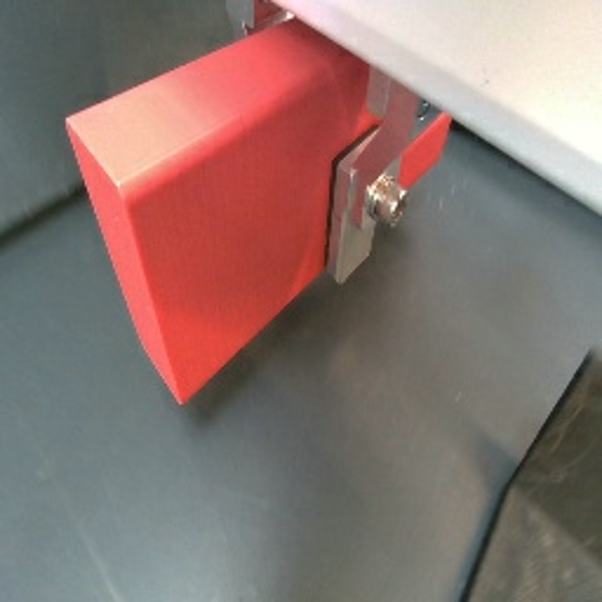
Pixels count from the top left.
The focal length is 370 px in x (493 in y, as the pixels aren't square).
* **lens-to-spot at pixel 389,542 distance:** 4.6 in.
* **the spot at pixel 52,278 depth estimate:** 6.4 in.
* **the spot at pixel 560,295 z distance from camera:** 6.8 in.
